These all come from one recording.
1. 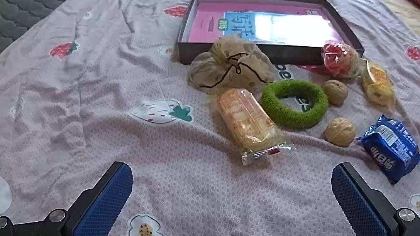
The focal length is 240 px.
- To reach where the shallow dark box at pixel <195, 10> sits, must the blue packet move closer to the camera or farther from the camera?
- farther
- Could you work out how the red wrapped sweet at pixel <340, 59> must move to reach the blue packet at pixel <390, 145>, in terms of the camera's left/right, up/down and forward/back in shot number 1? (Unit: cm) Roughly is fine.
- 2 centimeters to the right, then 10 centimeters down, then 9 centimeters back
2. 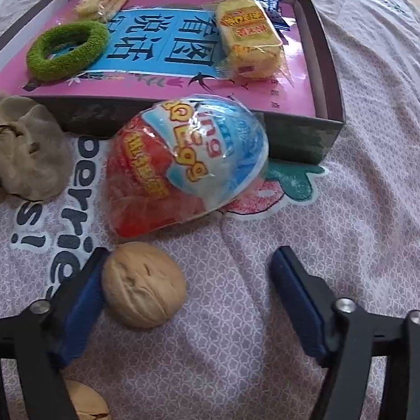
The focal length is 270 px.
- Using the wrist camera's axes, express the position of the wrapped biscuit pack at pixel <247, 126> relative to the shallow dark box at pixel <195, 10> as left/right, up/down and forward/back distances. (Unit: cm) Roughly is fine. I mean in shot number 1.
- 9 centimeters to the right, then 21 centimeters down, then 24 centimeters back
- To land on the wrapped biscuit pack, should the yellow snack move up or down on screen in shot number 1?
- down
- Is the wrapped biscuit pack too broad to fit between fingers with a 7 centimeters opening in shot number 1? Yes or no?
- no
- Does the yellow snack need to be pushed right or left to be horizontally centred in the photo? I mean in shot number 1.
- left
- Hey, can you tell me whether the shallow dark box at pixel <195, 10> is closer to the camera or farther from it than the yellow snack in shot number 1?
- farther
